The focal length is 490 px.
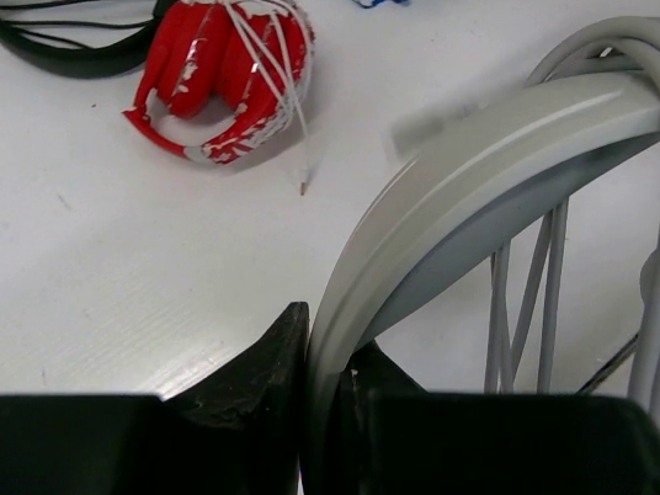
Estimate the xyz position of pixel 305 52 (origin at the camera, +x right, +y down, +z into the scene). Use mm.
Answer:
(-18, -148, 372)

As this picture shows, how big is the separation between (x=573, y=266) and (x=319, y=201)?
0.788ft

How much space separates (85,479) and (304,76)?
376mm

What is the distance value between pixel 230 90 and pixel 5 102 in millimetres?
192

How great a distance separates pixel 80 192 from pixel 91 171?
20 mm

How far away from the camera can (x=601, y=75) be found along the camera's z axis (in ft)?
0.313

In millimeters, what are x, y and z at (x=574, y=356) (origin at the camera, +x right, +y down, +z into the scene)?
(214, 95, 411)

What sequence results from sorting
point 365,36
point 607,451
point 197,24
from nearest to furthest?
1. point 607,451
2. point 197,24
3. point 365,36

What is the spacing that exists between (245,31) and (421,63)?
0.188 m

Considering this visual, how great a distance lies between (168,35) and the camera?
36.3cm

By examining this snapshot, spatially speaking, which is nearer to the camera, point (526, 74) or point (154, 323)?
point (154, 323)

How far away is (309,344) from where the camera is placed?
110mm

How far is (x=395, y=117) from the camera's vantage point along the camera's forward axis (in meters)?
0.453

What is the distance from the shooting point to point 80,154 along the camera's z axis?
0.403 metres

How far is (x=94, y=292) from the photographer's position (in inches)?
14.74

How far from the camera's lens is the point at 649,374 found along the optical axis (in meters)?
0.094

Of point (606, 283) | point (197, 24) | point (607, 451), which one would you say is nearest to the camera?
point (607, 451)

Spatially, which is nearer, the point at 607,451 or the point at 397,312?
the point at 607,451

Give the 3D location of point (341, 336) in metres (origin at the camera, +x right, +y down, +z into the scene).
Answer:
(0.002, 0.018, 0.097)

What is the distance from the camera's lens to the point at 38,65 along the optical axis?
419 mm

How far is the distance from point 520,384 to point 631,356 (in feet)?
0.362

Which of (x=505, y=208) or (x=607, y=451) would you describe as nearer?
(x=607, y=451)

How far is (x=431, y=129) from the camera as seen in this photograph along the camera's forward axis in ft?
1.493
